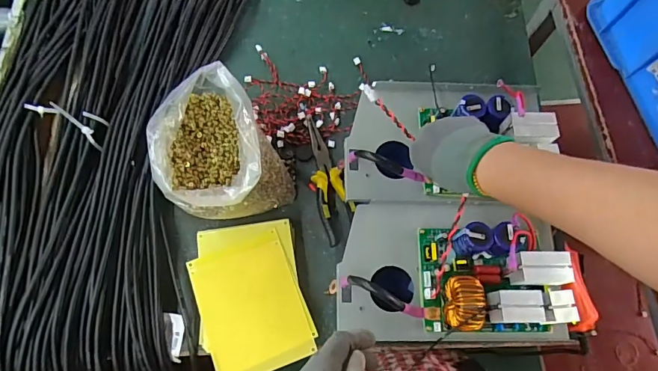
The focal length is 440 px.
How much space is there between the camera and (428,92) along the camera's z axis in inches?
23.50

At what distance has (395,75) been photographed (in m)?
0.73

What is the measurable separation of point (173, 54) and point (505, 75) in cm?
53.2

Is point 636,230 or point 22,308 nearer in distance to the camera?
point 636,230

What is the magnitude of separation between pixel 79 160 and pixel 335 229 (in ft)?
1.23

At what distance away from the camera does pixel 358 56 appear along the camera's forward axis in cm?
72.9

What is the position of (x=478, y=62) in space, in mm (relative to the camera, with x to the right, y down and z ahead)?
(249, -205, 738)

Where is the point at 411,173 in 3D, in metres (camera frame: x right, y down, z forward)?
(0.104, -0.015, 0.556)

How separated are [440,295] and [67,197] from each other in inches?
19.89

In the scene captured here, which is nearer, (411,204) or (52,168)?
(411,204)

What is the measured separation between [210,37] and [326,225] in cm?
36.0

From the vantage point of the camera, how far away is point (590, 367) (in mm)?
972

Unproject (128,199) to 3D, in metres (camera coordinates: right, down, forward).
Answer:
(-0.274, 0.019, 0.604)

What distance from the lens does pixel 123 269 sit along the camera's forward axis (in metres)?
0.57

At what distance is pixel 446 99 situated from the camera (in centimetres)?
62.1

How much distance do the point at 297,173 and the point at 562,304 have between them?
38.1 cm

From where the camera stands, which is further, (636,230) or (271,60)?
(271,60)

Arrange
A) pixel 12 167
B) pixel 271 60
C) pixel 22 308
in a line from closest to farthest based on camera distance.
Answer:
pixel 22 308 < pixel 12 167 < pixel 271 60

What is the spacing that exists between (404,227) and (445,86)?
214 millimetres

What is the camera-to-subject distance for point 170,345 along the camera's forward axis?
1.870 feet

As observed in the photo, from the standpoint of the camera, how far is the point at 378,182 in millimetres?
577

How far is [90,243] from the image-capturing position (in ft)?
1.90

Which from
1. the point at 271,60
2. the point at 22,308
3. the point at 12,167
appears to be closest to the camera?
the point at 22,308
